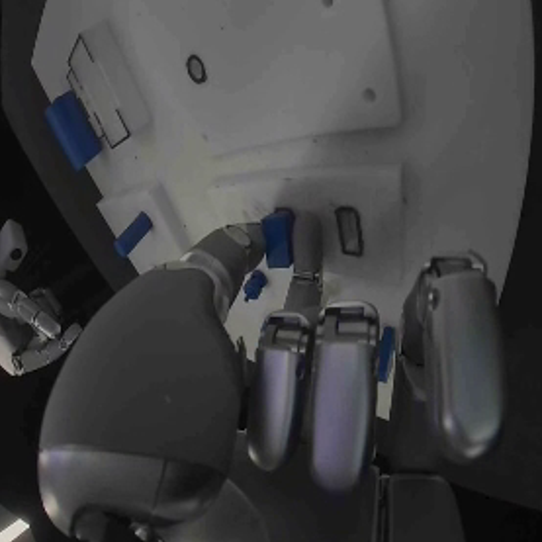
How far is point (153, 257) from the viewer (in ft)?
0.915

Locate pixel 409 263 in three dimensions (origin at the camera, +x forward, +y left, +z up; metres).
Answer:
(0.127, -0.070, 0.003)

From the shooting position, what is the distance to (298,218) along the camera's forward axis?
13.3 centimetres

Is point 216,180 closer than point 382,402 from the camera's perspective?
Yes

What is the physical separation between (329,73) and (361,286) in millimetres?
98

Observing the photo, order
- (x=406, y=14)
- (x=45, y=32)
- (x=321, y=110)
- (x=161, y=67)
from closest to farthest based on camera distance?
(x=406, y=14)
(x=321, y=110)
(x=161, y=67)
(x=45, y=32)

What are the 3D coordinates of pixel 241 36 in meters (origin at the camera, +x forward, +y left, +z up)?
(0.095, 0.010, 0.078)

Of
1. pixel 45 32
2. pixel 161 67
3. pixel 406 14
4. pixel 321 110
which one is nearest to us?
pixel 406 14

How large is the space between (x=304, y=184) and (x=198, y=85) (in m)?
0.068

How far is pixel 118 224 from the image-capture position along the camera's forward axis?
0.926 ft

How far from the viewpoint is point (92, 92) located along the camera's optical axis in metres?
0.155

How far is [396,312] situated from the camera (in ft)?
0.493

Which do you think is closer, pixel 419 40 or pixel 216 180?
pixel 419 40

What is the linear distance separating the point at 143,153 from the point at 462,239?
0.220m

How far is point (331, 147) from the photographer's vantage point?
117 millimetres

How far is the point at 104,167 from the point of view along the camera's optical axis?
0.249 meters

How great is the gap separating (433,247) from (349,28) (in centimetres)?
8.3

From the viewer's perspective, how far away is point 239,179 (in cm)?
15.3

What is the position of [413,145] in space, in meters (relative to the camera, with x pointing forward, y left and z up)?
(0.094, -0.057, 0.039)

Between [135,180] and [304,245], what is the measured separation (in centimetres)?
18.6

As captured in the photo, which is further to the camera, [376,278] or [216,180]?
[216,180]

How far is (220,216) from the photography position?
0.178 metres

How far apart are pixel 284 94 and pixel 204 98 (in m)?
0.047
